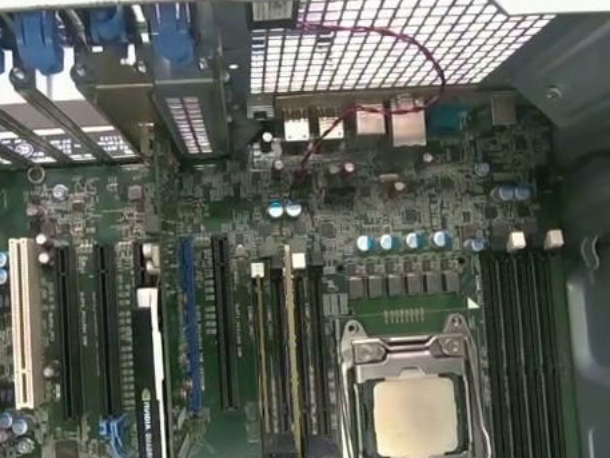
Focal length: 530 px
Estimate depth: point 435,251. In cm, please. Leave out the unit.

29.2

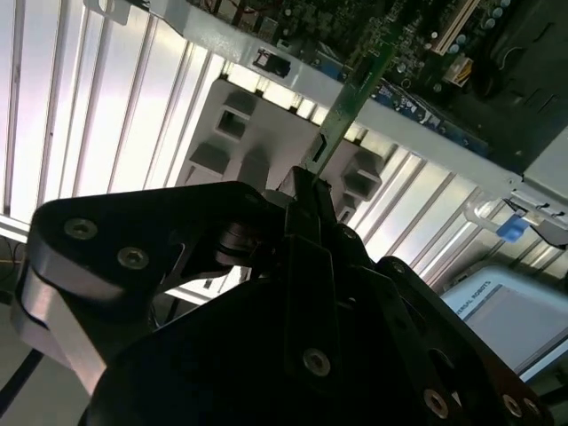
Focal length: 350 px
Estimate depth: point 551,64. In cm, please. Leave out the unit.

23.9

